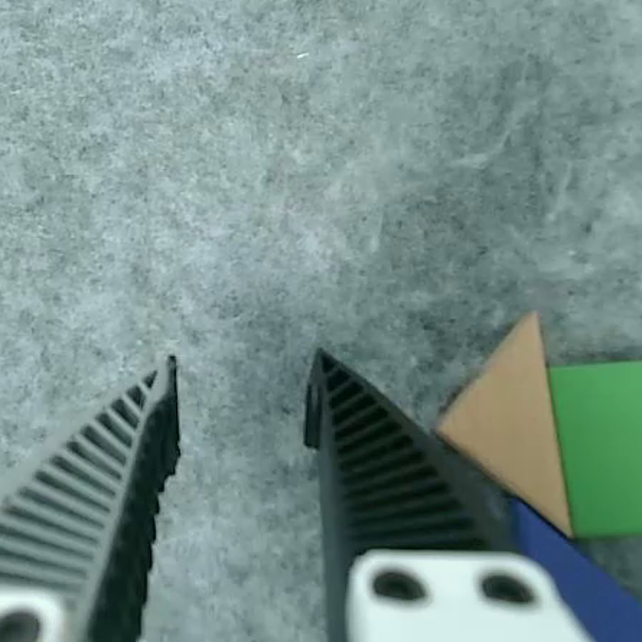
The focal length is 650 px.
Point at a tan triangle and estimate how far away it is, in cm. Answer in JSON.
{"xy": [499, 421], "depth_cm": 14.1}
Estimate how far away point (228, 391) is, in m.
0.159
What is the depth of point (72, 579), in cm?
7.8
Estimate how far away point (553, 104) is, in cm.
16.4
